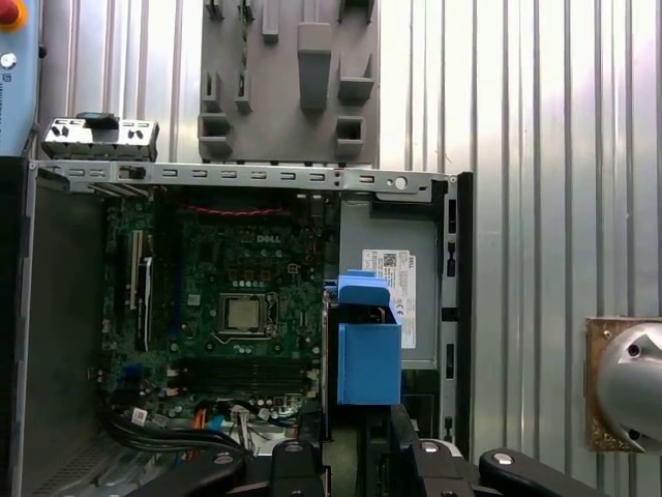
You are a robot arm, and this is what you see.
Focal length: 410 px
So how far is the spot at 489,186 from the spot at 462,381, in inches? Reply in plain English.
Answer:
The distance separating the spot at 489,186 and the spot at 462,381 is roughly 10.7 in.
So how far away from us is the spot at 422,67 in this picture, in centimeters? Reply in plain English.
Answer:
The spot at 422,67 sits 49.5 cm from the camera.
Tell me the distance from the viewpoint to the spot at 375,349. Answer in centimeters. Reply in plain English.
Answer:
The range from the camera to the spot at 375,349 is 12.6 cm.
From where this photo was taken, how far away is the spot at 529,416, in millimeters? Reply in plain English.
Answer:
From the lens, the spot at 529,416 is about 486 mm away.
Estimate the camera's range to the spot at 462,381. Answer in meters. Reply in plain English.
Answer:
The estimated depth of the spot at 462,381 from the camera is 0.311 m.
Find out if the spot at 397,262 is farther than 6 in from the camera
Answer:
yes
